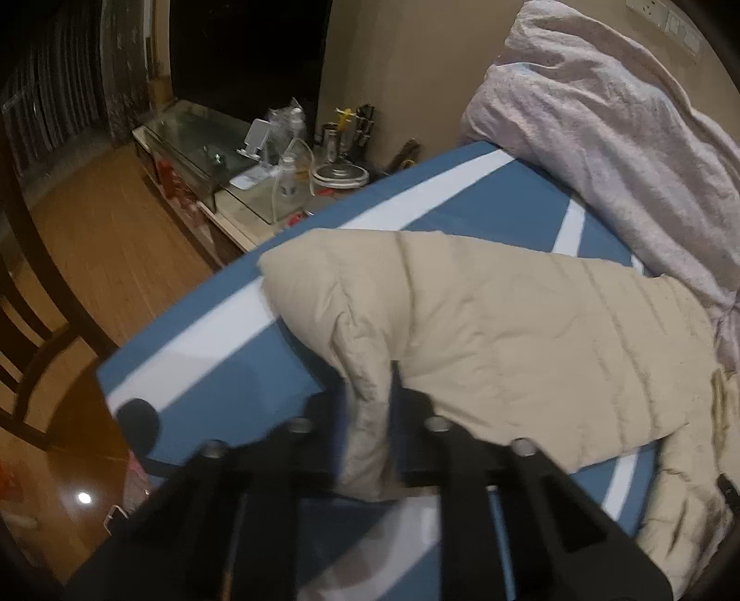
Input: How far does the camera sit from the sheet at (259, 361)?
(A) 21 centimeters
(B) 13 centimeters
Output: (B) 13 centimeters
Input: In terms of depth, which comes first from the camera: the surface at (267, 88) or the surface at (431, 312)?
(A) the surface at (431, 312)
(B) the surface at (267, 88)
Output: (A) the surface at (431, 312)
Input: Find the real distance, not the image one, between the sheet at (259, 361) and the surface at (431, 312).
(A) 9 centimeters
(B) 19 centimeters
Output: (A) 9 centimeters
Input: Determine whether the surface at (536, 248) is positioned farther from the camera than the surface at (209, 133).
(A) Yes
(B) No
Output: (B) No
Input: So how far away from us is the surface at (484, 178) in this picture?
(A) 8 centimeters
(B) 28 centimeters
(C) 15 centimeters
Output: (B) 28 centimeters
